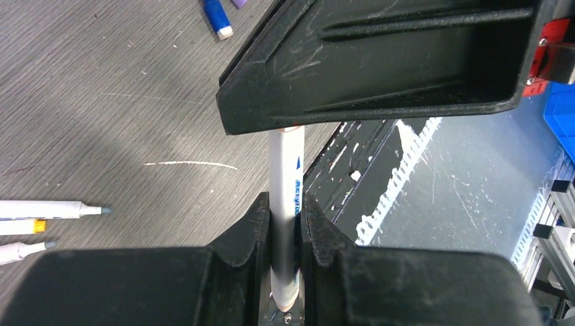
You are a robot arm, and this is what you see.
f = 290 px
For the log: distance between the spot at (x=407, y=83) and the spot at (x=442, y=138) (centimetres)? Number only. 39
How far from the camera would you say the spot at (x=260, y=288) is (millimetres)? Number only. 86
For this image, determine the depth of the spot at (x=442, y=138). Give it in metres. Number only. 0.42
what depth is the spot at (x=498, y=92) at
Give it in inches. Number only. 3
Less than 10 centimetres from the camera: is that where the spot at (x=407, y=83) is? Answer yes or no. Yes
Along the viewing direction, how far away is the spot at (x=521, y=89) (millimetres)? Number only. 74
